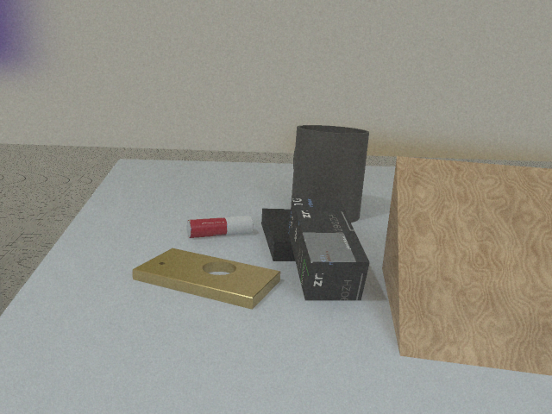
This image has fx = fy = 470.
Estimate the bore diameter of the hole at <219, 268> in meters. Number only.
0.03

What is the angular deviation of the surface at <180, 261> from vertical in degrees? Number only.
90

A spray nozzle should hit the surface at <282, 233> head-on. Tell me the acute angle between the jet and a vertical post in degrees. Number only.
0

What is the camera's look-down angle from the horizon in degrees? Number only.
15

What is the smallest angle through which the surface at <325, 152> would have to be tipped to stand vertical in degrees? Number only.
0

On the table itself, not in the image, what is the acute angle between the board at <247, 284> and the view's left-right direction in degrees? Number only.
22

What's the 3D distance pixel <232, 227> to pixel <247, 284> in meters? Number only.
0.13

